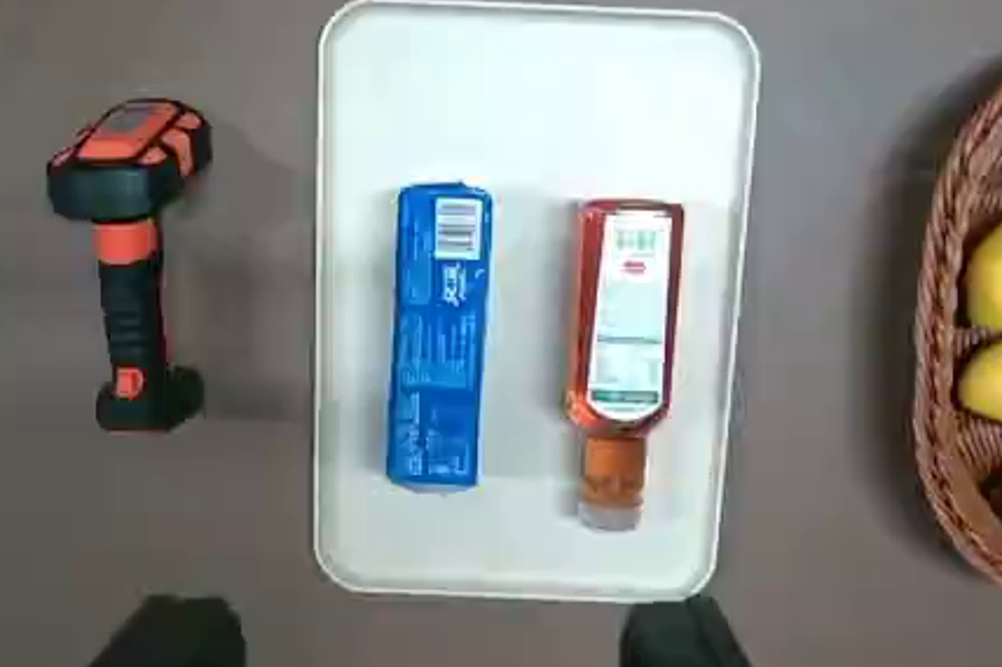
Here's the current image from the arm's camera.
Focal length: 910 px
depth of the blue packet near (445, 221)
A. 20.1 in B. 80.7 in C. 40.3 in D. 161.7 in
A
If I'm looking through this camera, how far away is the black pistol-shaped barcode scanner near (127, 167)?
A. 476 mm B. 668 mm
A
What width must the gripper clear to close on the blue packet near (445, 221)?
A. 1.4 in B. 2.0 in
B
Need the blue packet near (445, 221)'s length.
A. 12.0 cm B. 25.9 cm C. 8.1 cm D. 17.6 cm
D
